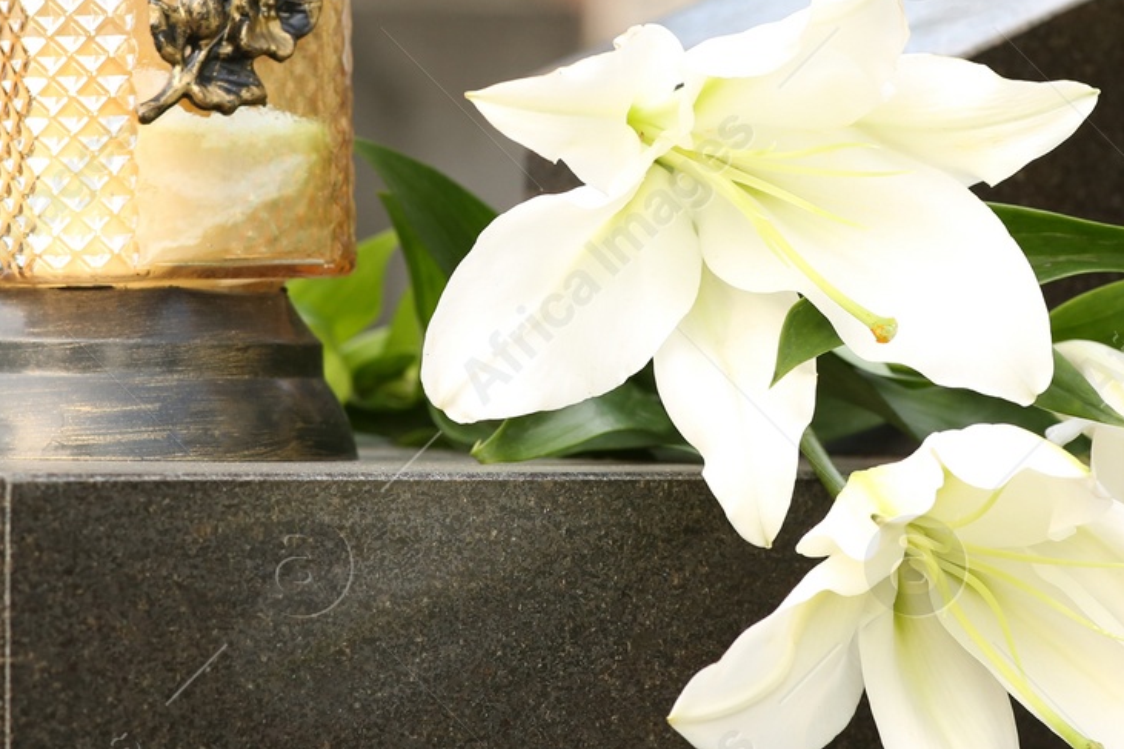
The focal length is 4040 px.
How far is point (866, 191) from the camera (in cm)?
108.5
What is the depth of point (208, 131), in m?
1.137
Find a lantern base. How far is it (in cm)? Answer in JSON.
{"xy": [117, 377], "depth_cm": 112.3}
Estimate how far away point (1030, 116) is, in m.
1.076
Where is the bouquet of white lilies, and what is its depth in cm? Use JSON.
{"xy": [924, 332], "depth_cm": 106.2}
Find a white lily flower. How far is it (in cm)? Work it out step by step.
Location: (752, 234)
Endpoints: (432, 323), (1087, 111)
Span in pixels = √((1087 − 432)² + (323 − 111)²) = 688 px
True span ≈ 18.2 cm
Distance = focal length × true span / span in pixels = 4040 × 18.2 / 688 = 106.9 cm
